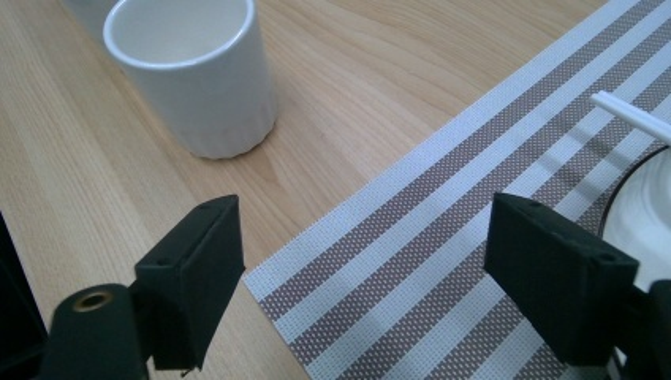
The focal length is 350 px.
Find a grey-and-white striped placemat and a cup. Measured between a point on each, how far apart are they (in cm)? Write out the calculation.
Grey-and-white striped placemat: at (385, 306), depth ~ 15.3 cm
Cup: at (185, 43), depth ~ 17.8 cm
Offset in the image plane ~ 16.3 cm
Depth offset = 17.8 - 15.3 = 2.5 cm
Distance = sqrt(offset in the image plane**2 + depth offset**2) = sqrt(16.3**2 + 2.5**2) = 16.5 cm
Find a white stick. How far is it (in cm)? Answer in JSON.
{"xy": [608, 102], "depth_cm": 15.7}
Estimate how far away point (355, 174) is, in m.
0.186
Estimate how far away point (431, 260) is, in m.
0.162
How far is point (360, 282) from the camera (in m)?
0.158
